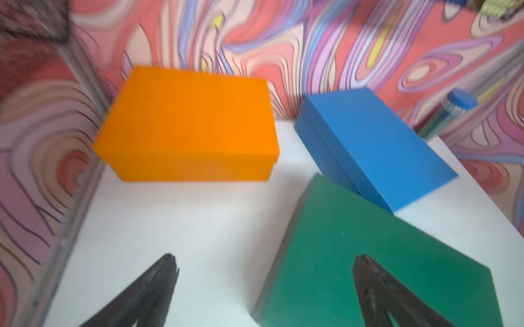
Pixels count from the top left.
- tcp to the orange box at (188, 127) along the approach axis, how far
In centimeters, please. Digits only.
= 29.4
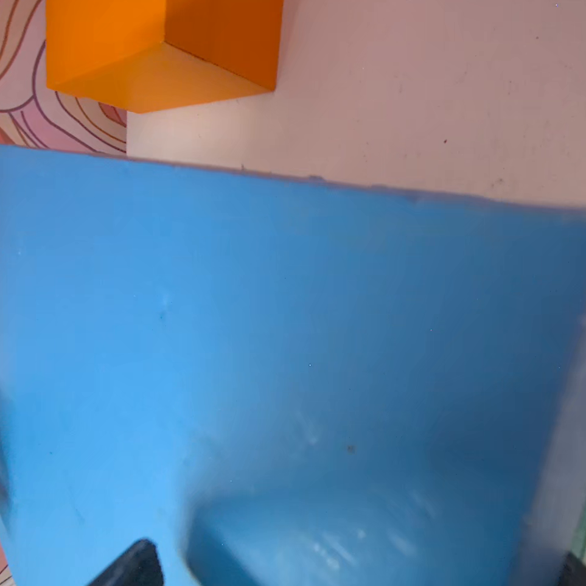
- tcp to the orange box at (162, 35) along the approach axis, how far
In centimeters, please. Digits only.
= 33.8
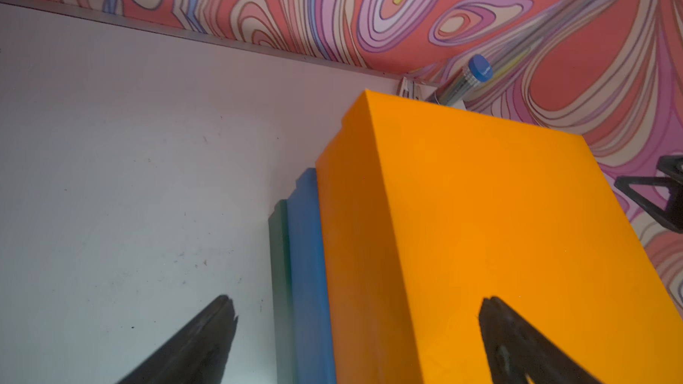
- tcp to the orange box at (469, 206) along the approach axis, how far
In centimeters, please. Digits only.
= 8.6
